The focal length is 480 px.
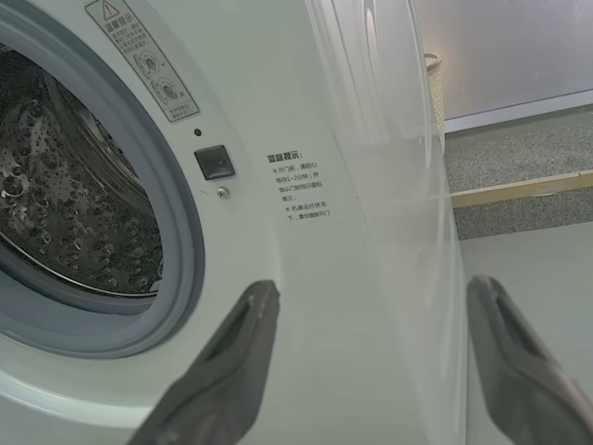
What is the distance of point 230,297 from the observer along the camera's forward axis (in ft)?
1.292

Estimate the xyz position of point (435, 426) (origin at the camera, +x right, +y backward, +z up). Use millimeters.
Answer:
(120, -405, -178)

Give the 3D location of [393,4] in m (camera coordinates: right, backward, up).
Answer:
(0.088, -0.429, 0.199)

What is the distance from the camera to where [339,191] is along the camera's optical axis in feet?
0.955

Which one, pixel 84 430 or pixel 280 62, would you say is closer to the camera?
pixel 280 62

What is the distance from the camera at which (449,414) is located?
48.5 cm

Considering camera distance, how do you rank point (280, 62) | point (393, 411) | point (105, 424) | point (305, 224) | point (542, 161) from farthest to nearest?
point (542, 161), point (105, 424), point (393, 411), point (305, 224), point (280, 62)

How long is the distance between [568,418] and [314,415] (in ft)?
1.222

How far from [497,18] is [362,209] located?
1007 millimetres

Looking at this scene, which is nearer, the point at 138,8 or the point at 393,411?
the point at 138,8

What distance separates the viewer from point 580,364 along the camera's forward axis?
0.634 meters

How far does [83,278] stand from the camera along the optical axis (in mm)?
559

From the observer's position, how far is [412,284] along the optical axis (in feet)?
1.258

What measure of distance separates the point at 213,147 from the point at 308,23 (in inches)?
4.23

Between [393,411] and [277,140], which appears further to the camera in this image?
[393,411]

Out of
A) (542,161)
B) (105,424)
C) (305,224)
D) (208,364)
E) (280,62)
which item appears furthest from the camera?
(542,161)

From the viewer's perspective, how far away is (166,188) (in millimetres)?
348

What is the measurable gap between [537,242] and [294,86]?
2.671 ft

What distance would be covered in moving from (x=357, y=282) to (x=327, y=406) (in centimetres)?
13.7

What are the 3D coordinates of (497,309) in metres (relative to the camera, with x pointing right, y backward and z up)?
(0.040, -0.091, -0.017)

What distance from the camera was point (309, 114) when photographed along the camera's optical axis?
27.2 centimetres

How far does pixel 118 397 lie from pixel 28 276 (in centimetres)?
15.7

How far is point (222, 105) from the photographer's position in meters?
0.285
